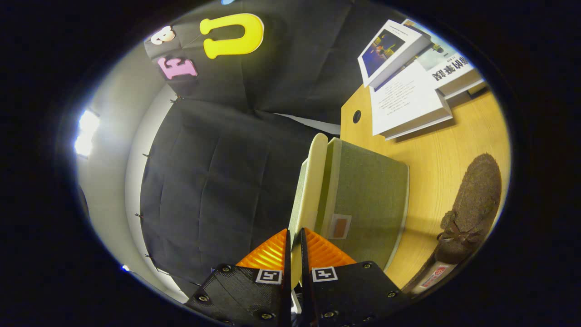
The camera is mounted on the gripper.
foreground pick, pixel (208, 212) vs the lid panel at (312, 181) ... the lid panel at (312, 181)
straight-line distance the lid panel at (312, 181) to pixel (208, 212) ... 101.1 cm
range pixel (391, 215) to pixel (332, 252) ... 17.6 cm
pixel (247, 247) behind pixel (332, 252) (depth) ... 75.9 cm
